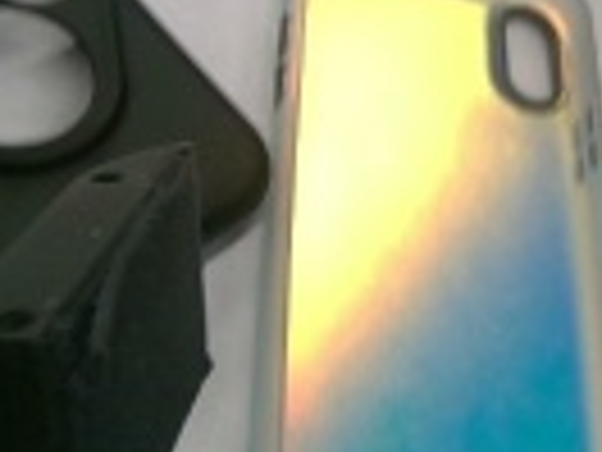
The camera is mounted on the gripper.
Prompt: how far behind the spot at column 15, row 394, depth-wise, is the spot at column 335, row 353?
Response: 4.4 inches

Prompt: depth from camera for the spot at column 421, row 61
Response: 8.9 inches

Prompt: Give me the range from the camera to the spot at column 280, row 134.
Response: 8.1 inches

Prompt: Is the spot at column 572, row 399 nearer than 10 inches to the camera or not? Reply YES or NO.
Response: YES

